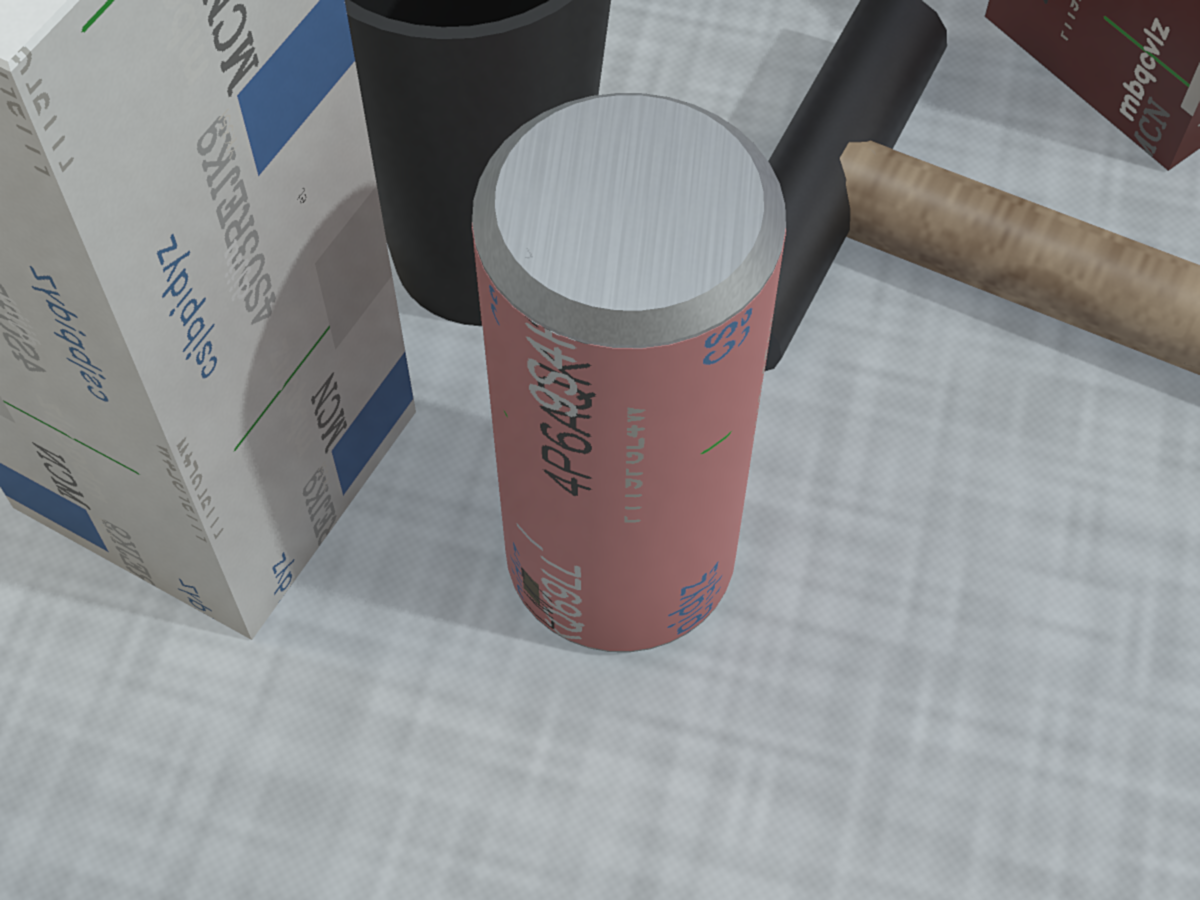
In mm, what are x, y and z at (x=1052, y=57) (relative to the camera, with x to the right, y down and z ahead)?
(122, -106, 480)

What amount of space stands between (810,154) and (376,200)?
0.420 ft

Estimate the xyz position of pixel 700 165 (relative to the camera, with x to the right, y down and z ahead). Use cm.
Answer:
(1.7, -4.8, 30.0)

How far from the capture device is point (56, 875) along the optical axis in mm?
375

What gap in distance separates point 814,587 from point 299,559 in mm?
118

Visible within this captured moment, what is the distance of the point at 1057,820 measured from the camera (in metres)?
0.38

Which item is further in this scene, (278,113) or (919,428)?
(919,428)

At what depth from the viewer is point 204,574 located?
1.242 feet

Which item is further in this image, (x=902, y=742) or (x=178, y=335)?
(x=902, y=742)

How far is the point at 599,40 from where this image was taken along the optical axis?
1.216 ft

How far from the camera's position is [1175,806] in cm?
38.3

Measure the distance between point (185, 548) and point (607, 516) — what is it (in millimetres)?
94

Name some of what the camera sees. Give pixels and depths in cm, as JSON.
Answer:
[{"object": "can", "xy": [625, 358], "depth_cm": 29.0}]

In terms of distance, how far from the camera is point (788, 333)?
16.65 inches

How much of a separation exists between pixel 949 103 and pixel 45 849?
29.6 centimetres

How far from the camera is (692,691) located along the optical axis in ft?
1.30

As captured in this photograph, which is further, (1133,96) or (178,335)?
(1133,96)

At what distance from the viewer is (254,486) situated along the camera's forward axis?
0.36m
